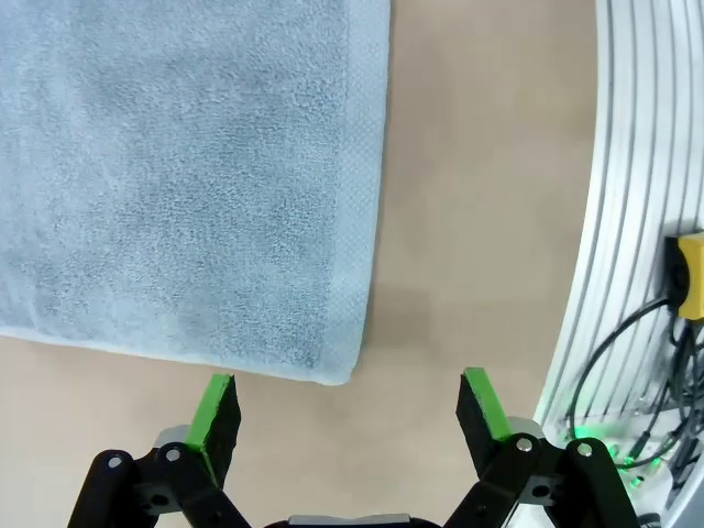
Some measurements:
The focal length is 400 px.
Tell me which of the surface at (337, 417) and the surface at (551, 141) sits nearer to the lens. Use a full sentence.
Between the surface at (337, 417) and the surface at (551, 141), the one that comes first in depth is the surface at (551, 141).
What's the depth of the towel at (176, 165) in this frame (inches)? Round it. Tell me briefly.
From the lens, the towel at (176, 165) is about 6in away.
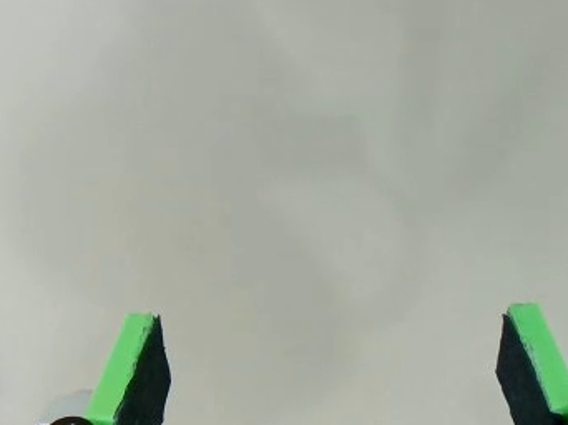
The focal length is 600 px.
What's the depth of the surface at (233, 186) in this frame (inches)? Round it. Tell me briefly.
From the lens, the surface at (233, 186) is about 13in away.
